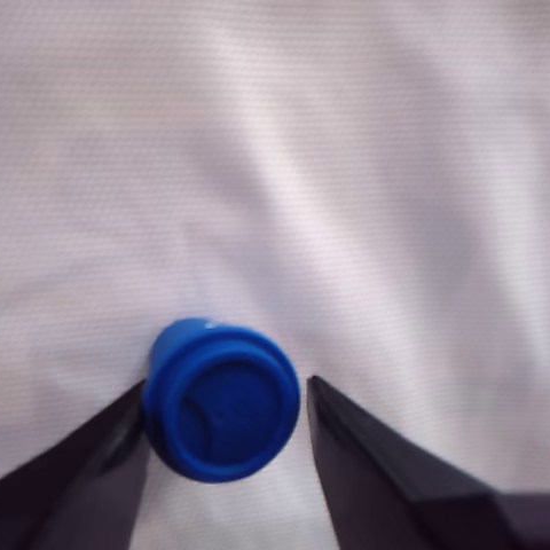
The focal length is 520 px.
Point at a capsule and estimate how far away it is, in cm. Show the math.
Position in the image: (222, 400)
Endpoints: (204, 481), (236, 326)
Apparent span = √((236 − 204)² + (481 − 326)²) = 158 px
True span ≈ 3.4 cm
Depth = focal length × true span / apparent span = 520 × 3.4 / 158 = 11.2 cm
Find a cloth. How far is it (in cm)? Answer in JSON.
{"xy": [204, 173], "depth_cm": 14.8}
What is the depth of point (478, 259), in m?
0.172
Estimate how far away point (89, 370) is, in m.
0.151
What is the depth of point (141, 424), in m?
0.116
